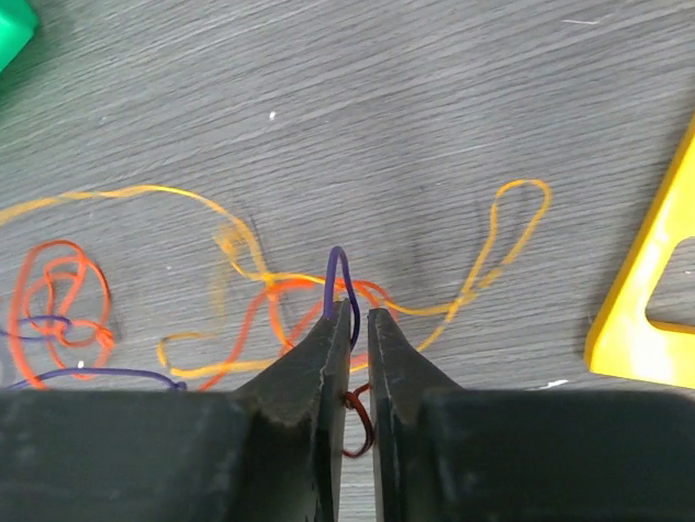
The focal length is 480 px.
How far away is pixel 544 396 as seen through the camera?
34 mm

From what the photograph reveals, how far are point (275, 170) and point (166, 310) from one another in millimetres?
92

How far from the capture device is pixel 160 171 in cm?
23.7

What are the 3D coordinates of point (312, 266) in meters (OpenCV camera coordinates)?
(-0.016, 0.003, 0.217)

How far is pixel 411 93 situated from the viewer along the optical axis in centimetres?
19.6

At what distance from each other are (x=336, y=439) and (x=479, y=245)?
0.12 m

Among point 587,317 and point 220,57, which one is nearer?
point 587,317

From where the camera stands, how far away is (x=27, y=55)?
0.25 metres

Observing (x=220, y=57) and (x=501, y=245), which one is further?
(x=220, y=57)

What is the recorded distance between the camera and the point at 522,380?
7.64 inches

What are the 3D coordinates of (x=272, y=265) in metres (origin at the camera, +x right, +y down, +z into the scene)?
(-0.035, 0.002, 0.223)

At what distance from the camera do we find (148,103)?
0.770 ft

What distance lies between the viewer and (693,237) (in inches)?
6.67

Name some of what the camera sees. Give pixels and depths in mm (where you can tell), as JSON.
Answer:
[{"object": "purple cable", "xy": [329, 286]}, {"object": "orange knot", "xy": [65, 307], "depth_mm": 264}, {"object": "dark red strand", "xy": [368, 430]}]

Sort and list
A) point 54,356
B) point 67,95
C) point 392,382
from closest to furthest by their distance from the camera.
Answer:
point 392,382 < point 67,95 < point 54,356

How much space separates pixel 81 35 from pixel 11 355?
0.597 feet

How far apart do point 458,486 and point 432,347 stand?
0.18 meters

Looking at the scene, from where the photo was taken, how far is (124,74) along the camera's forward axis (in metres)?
0.24
